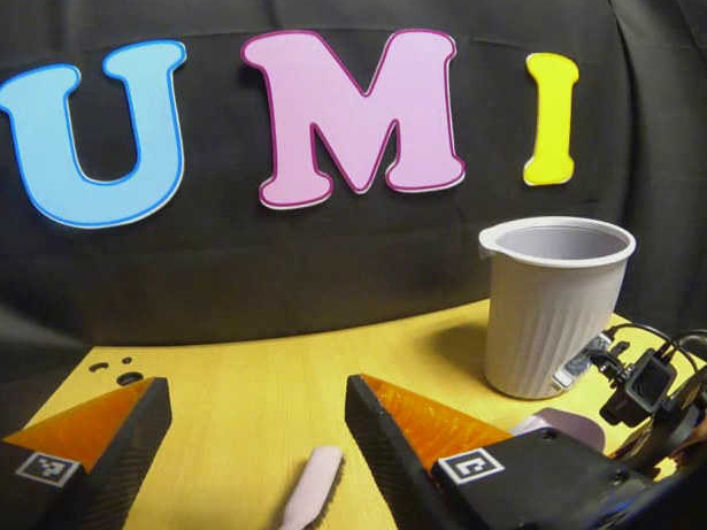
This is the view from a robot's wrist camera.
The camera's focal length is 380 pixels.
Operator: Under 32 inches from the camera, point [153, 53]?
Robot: yes
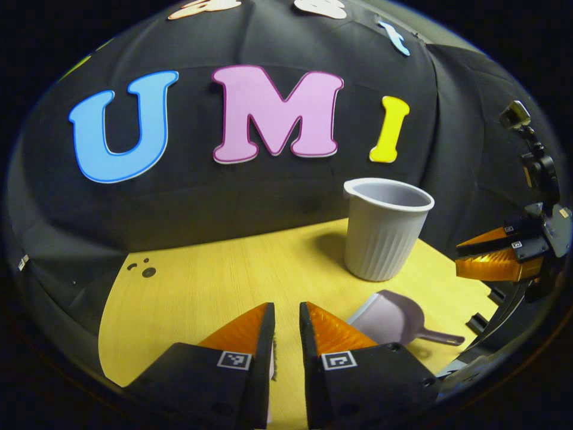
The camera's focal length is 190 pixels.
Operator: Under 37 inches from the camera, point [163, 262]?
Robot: yes
